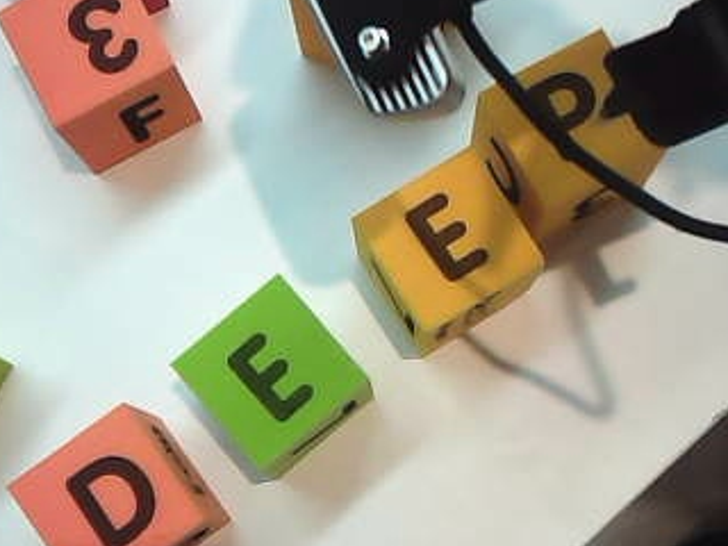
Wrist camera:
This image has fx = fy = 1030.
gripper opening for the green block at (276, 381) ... 4.9 centimeters
